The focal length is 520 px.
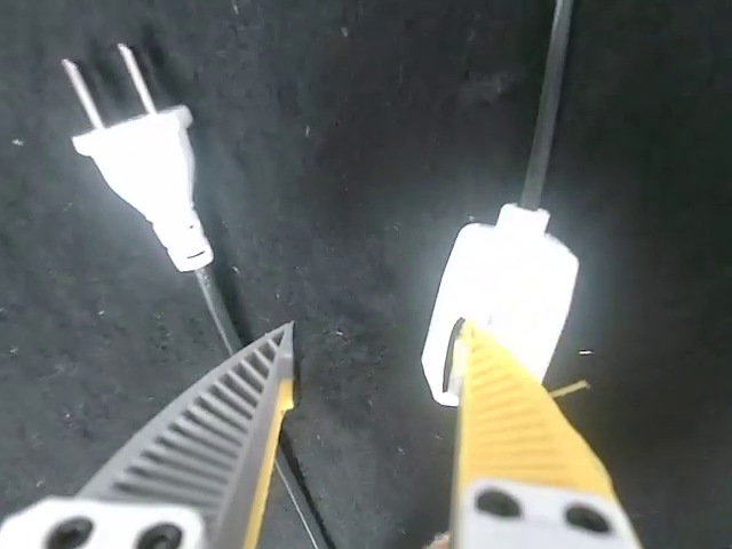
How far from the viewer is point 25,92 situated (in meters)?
0.120

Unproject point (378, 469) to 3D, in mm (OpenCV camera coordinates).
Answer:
(9, 72, 184)

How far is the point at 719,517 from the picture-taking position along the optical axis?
203 millimetres

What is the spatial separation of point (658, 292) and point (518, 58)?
83 mm

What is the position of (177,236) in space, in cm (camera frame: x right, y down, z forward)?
(-4.4, -0.8, 13.0)

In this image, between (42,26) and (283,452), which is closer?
(42,26)

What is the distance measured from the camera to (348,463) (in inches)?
7.19

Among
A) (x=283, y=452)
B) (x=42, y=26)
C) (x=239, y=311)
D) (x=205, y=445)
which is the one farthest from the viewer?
(x=283, y=452)

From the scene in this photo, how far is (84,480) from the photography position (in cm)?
18.1

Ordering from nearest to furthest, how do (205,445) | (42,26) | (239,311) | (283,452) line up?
(205,445) < (42,26) < (239,311) < (283,452)

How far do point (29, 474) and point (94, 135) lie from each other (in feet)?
0.426

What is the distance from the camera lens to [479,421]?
0.094 metres

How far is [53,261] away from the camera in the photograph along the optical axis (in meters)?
0.139

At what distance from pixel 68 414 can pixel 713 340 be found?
0.671ft

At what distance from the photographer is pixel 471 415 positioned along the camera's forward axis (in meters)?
0.096

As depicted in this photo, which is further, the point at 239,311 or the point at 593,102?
the point at 239,311

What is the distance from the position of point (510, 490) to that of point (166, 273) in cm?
10.5

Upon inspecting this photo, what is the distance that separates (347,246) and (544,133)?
0.059 metres

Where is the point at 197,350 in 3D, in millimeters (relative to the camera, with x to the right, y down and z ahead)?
(-47, 25, 157)

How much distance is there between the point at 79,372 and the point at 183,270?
4.9 centimetres

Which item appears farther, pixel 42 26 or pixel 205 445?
pixel 42 26

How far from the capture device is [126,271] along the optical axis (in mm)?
142

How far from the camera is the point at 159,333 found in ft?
0.502
